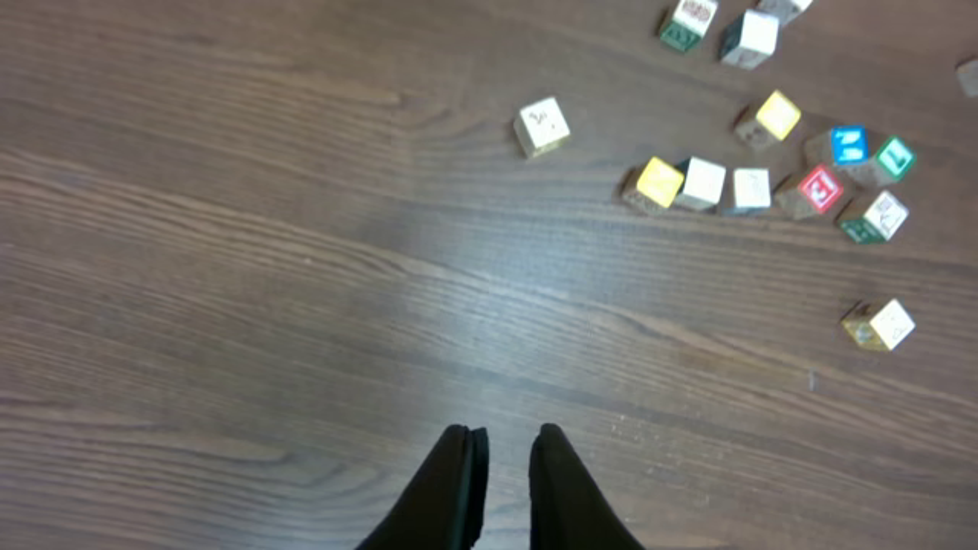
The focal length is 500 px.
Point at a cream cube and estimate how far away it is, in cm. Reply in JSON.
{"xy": [700, 191], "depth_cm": 38.5}
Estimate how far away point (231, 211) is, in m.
0.367
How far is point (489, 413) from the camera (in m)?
0.382
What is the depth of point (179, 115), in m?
0.367
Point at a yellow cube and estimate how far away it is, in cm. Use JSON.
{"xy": [653, 185], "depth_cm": 38.0}
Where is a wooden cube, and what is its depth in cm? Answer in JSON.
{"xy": [749, 46], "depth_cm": 40.1}
